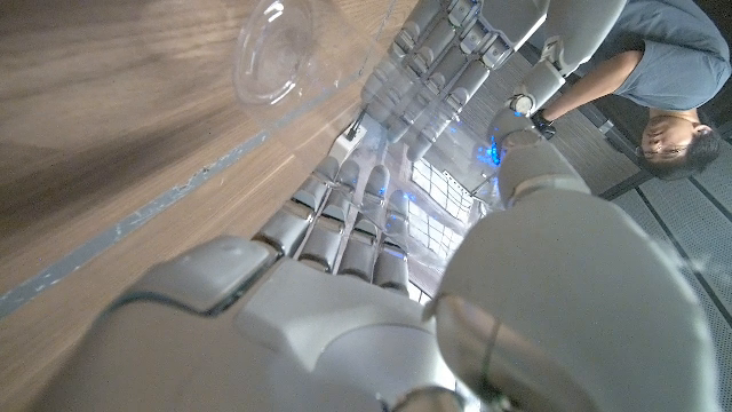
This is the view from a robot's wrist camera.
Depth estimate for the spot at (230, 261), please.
2.7 inches.

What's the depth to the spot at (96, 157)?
5.0 inches.

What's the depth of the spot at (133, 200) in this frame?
6.5 inches.

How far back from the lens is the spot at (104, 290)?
7.7 inches.

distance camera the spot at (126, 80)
4.6 inches.

